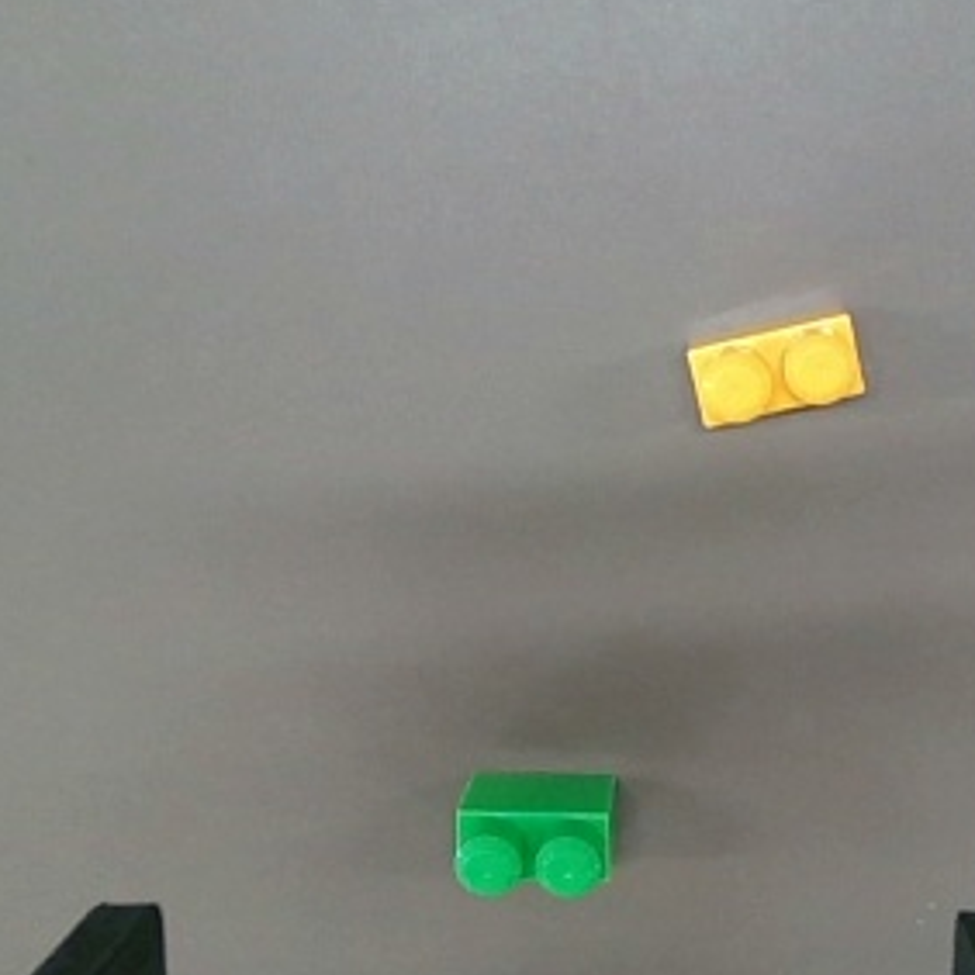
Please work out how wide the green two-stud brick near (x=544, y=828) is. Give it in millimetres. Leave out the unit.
43
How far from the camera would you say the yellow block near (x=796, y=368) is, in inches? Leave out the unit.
19
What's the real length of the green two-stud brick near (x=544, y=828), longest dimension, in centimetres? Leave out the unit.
6
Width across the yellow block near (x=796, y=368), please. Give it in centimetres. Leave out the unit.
3
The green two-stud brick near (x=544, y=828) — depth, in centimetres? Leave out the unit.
54
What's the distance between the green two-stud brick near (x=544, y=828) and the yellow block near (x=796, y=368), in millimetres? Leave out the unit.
211
